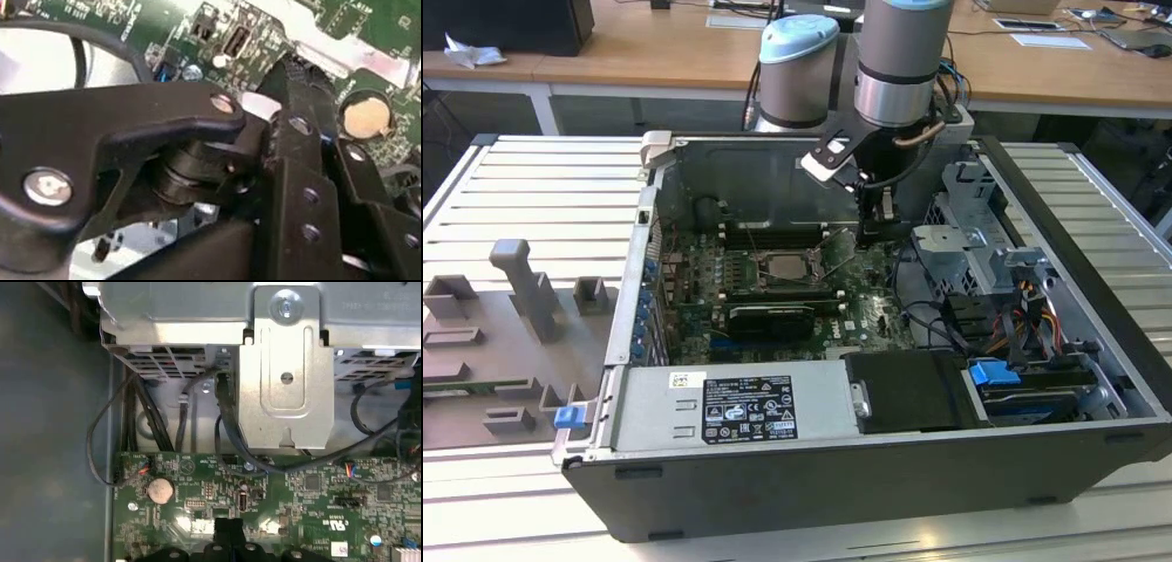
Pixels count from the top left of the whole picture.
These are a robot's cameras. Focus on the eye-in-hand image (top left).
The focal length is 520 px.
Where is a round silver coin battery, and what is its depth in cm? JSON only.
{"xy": [366, 116], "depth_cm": 21.5}
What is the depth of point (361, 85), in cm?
21.3
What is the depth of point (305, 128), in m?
0.129
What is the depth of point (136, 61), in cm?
19.2
